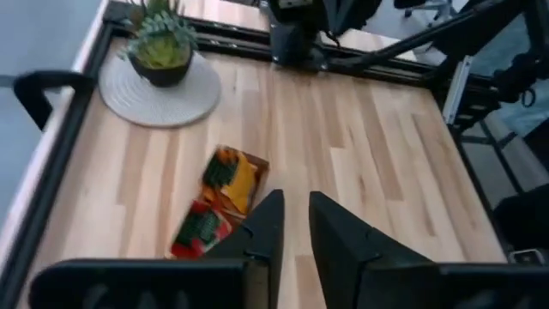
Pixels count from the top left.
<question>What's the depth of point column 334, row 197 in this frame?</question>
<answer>18.5 in</answer>
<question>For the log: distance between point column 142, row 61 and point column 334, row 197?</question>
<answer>14.7 in</answer>
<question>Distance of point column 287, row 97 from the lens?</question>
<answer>21.9 in</answer>
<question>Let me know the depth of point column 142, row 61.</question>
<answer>16.6 in</answer>
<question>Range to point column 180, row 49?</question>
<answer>17.0 in</answer>
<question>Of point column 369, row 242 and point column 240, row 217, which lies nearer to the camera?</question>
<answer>Point column 369, row 242</answer>
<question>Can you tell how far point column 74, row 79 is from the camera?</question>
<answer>16.2 in</answer>
